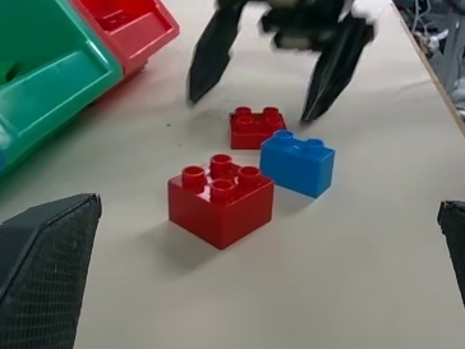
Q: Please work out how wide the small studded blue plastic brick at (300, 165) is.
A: 0.024 metres
